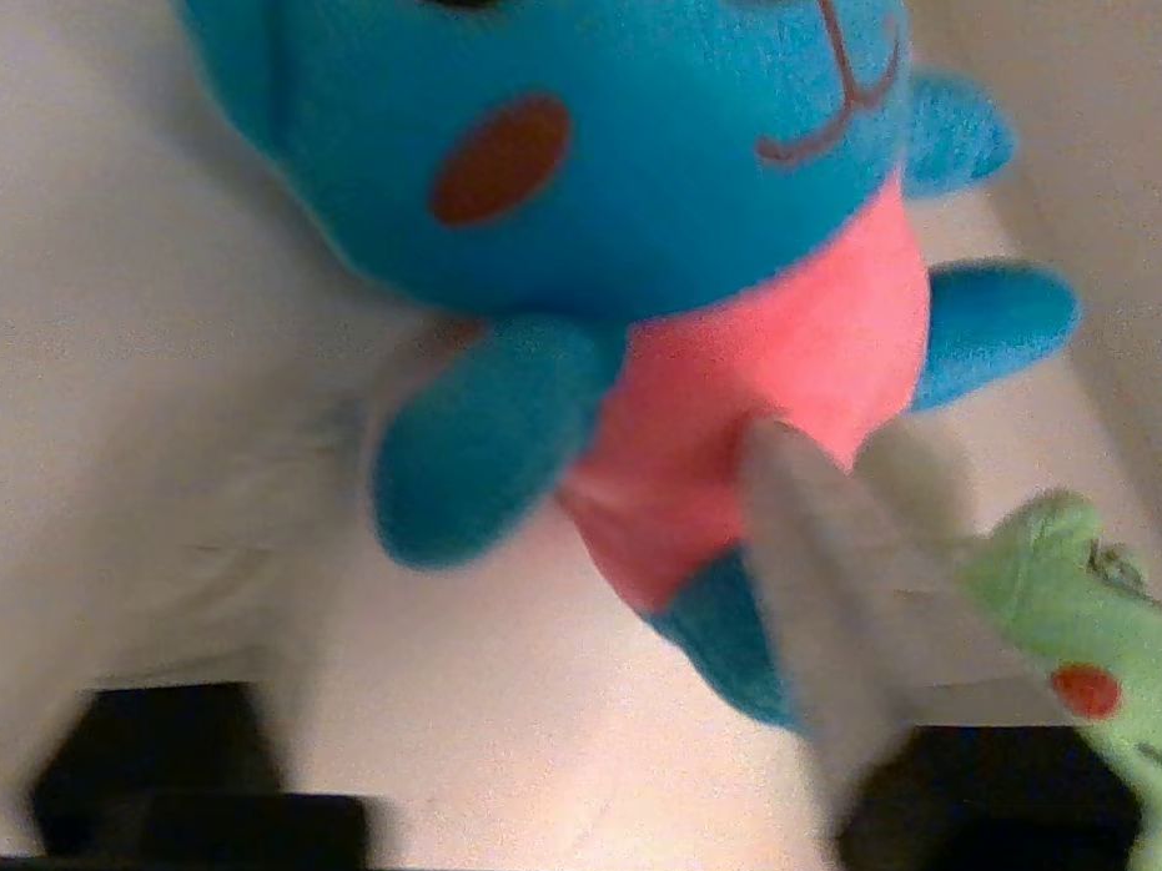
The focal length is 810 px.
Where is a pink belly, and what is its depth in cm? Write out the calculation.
Position in the image: (804, 351)
Edges: (575, 522), (923, 262)
Span in the image = sqrt((923 - 575)**2 + (522 - 262)**2) = 434 px
Physical span ~ 8.2 cm
Depth = focal length * physical span / span in the image = 810 * 8.2 / 434 = 15.3 cm
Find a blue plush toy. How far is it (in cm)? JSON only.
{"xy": [615, 172], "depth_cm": 11.7}
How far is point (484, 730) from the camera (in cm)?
16.5
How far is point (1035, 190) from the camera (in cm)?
43.4
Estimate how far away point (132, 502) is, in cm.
12.9
